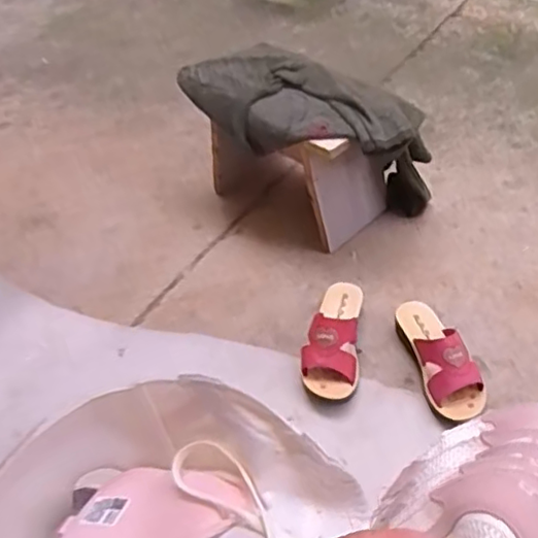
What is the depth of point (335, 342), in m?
0.996
